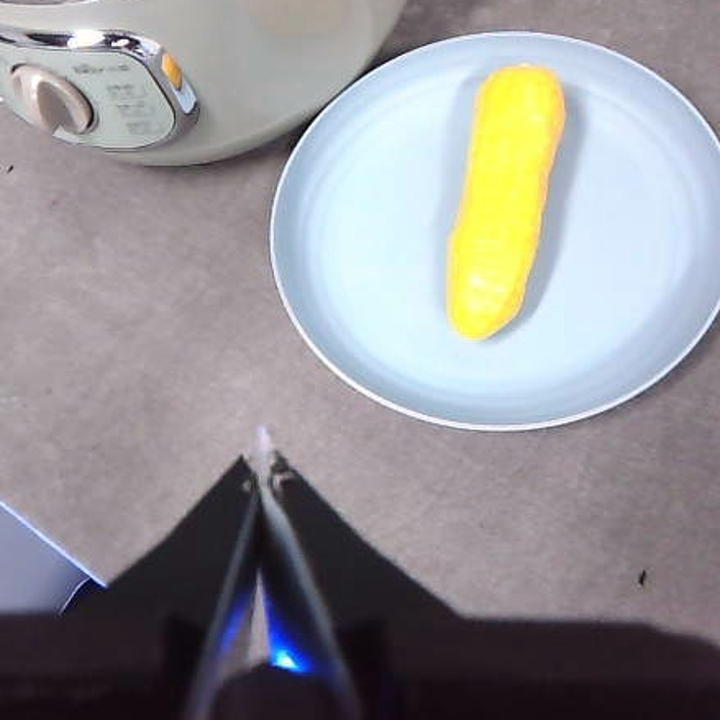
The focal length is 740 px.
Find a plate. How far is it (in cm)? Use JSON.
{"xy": [643, 314], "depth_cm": 32.0}
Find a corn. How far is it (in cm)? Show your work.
Pixel: (505, 197)
Endpoints: (479, 338), (528, 66)
Span in the image = √((528 - 479)² + (338 - 66)²) = 276 px
Actual span ≈ 12.7 cm
Depth = focal length × actual span / span in the image = 740 × 12.7 / 276 = 34.1 cm
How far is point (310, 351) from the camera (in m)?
0.36
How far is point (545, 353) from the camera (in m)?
0.33
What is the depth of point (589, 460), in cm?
30.8
